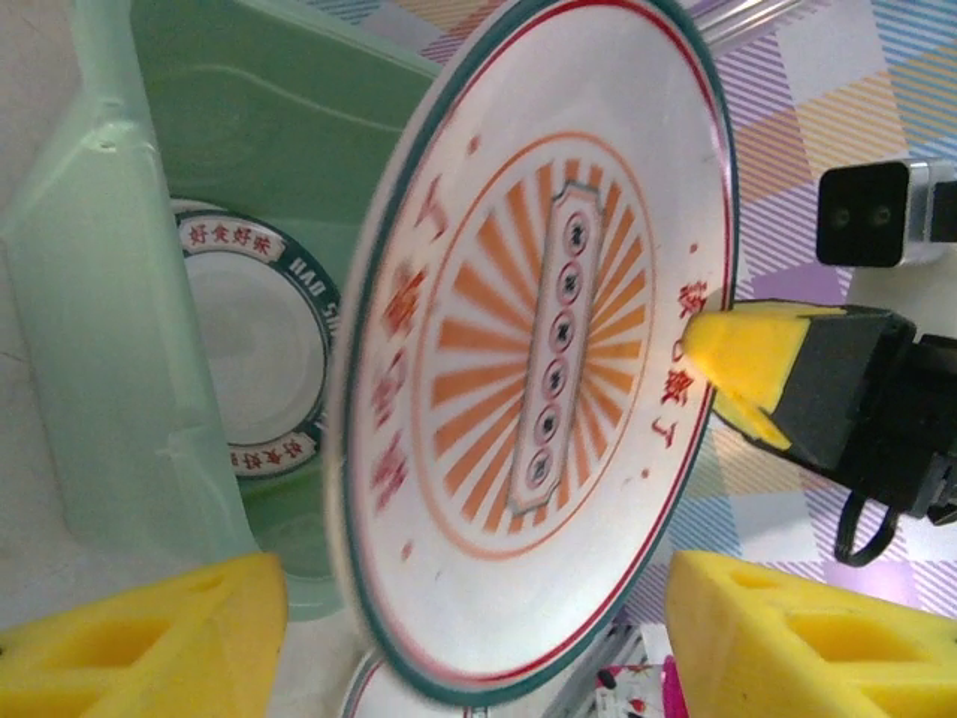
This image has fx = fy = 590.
Sideways, where's the mint-green plastic bin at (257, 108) compared to the fingertips? A rough figure will do. Answer: Left by 4 in
How far does the TCP still need to travel forward to reach the level of the mint-green plastic bin? A rough figure will do. Answer: 11 in
If the end effector travels 1 in straight along where it's pointed, does it stop short of the lettered plate at (519, 404)? Return a boolean. Answer: True
If the gripper were to line up with the lettered plate at (519, 404), would it shift left or right? Answer: Right
